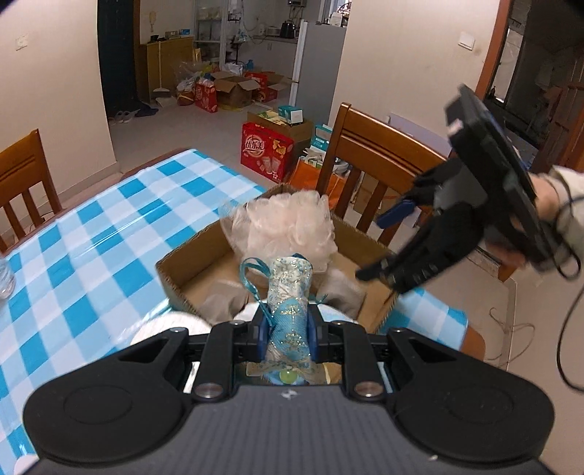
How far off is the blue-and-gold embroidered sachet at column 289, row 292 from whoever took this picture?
Around 139mm

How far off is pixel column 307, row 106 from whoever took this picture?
Around 2000mm

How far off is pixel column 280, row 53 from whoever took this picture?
Around 3450mm

